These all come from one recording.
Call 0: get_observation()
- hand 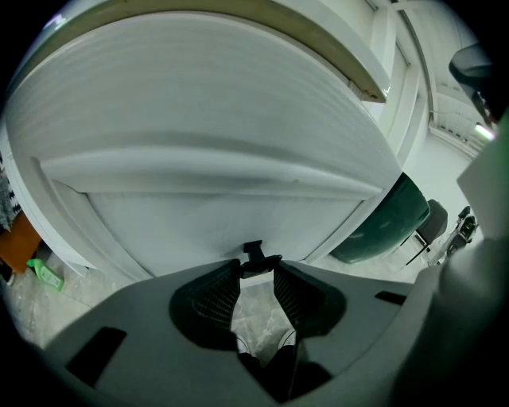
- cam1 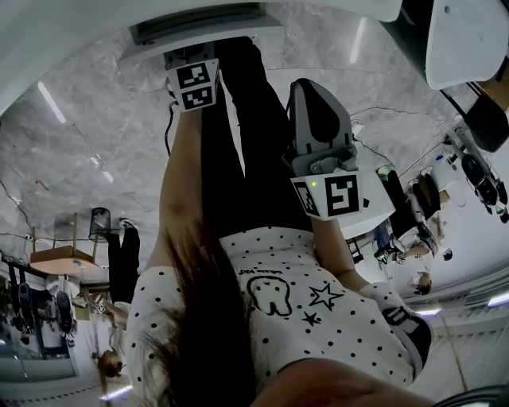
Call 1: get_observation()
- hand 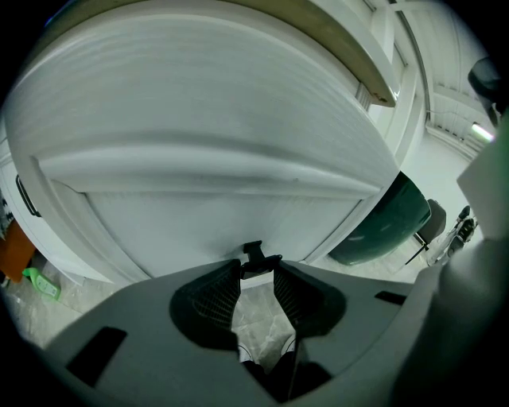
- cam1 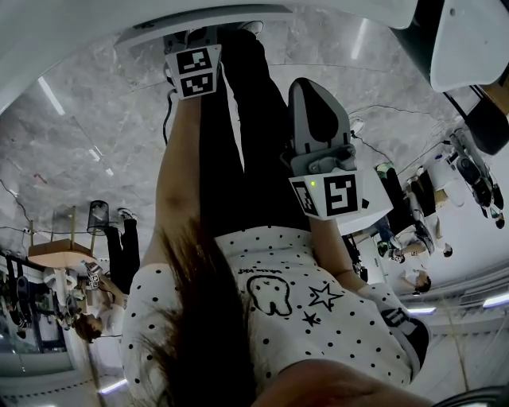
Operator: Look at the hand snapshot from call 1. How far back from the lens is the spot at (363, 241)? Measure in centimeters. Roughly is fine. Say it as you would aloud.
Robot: Fifty-three centimetres.
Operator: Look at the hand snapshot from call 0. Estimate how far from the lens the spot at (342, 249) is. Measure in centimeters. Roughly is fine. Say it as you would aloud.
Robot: Sixty-seven centimetres.
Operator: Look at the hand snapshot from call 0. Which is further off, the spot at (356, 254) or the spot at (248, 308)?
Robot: The spot at (356, 254).
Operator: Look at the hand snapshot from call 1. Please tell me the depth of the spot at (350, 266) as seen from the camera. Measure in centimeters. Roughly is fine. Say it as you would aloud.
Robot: Seventy centimetres.
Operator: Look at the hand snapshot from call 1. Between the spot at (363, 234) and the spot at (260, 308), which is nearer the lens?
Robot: The spot at (260, 308).
